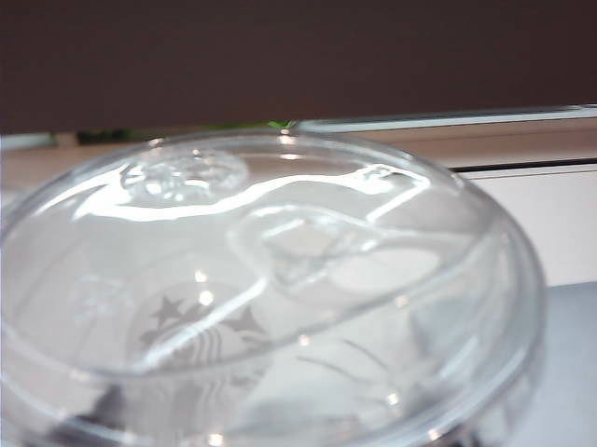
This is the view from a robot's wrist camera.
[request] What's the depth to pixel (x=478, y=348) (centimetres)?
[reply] about 29.0 cm
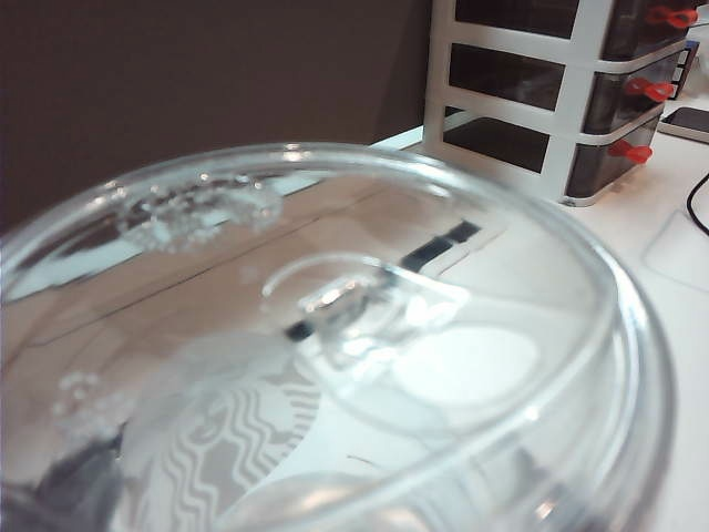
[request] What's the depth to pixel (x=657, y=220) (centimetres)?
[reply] about 37.6 cm
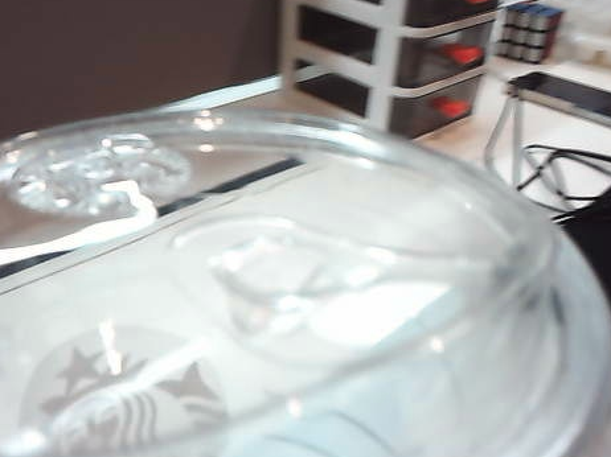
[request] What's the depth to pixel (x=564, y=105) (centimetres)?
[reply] about 64.7 cm
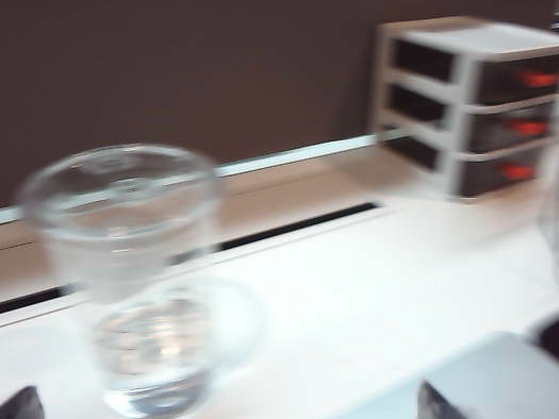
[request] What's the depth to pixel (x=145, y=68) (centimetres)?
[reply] about 45.7 cm
